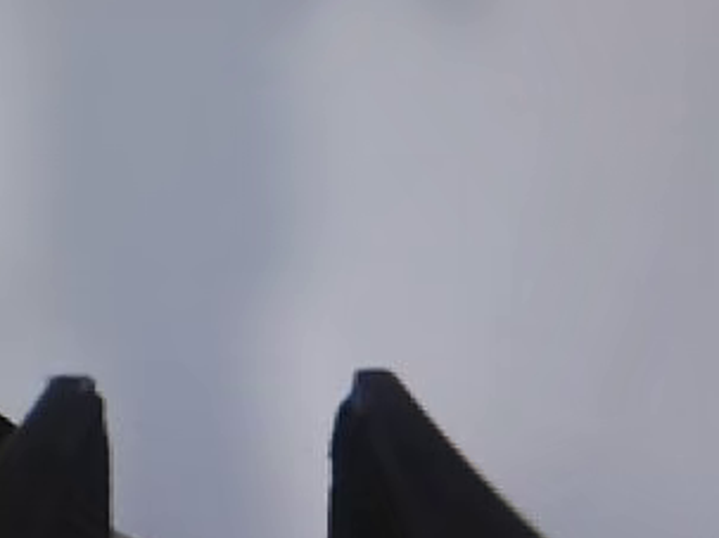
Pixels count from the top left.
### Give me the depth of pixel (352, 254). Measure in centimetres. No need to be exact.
Approximately 33 cm.

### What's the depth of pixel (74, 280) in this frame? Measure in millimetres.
Looks like 328 mm.

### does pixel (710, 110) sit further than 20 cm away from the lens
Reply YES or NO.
YES.

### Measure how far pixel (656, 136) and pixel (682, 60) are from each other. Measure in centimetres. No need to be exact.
About 2 cm.

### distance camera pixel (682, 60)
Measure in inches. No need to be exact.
Around 13 in.

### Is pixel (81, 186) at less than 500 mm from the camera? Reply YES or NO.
YES.

